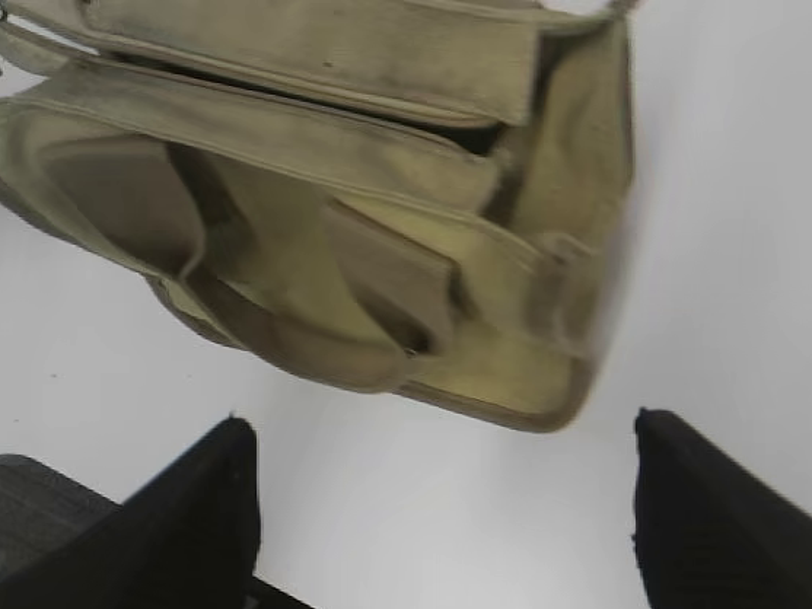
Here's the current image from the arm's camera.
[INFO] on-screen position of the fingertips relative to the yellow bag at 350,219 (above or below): Below.
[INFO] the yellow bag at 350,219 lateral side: Left.
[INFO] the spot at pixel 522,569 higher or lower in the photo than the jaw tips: Lower.
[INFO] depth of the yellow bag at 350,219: 25.8 cm.
